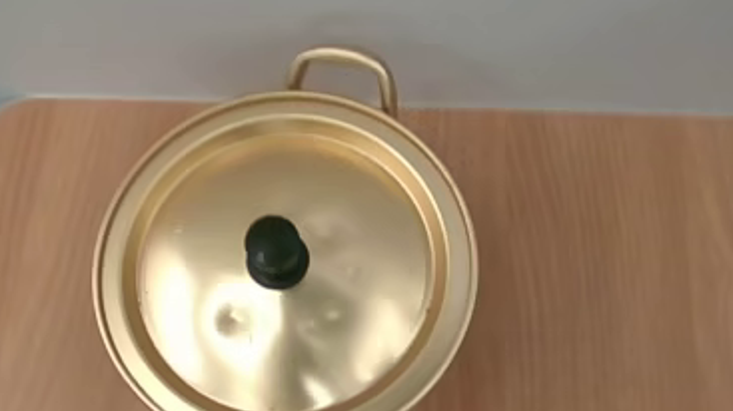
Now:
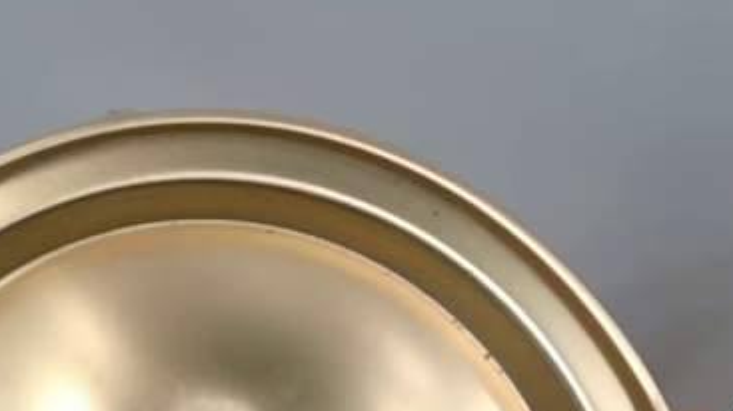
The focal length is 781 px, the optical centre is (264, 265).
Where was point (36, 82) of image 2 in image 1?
out of view
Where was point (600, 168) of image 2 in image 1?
out of view
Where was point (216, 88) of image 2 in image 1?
out of view
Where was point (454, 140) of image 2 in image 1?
out of view
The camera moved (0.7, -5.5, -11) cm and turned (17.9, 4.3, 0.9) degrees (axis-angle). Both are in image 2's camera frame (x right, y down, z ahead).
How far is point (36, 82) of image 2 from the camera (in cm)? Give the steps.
Same point in image 1: out of view, so can't triangulate
Estimated depth ≈ 34.2 cm
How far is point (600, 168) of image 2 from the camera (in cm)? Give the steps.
Same point in image 1: out of view, so can't triangulate
Estimated depth ≈ 36.2 cm
